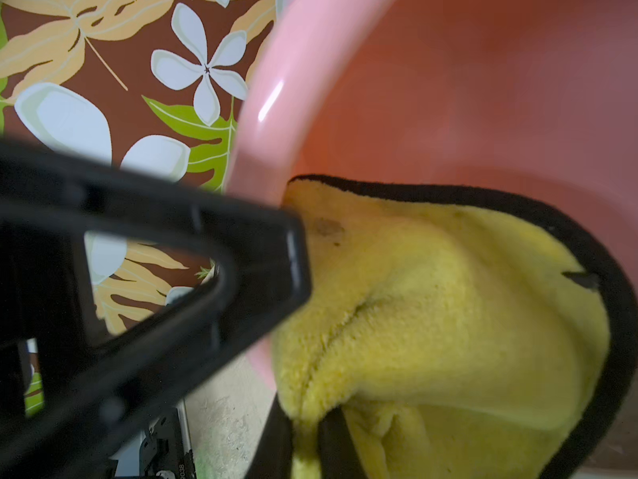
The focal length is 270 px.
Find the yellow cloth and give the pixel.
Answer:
(437, 311)

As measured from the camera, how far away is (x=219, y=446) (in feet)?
0.928

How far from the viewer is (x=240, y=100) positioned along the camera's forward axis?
1.483 ft

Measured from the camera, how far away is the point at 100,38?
329 mm

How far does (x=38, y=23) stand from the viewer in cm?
29.5

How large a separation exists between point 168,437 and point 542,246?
40.8 centimetres

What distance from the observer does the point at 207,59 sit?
0.403m

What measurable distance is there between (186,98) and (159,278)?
29.8 cm

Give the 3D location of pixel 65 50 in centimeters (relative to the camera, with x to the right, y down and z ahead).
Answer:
(-31.9, -22.2, 31.4)

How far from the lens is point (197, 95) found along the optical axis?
412 millimetres

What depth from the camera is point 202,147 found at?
0.444m

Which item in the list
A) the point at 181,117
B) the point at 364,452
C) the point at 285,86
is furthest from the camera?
the point at 181,117

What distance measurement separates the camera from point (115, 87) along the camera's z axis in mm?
353

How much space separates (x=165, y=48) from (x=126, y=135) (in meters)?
0.130

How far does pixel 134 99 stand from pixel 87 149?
9.4 centimetres

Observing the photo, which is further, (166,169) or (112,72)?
(166,169)

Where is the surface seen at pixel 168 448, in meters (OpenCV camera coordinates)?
(-0.182, 0.234, 0.310)
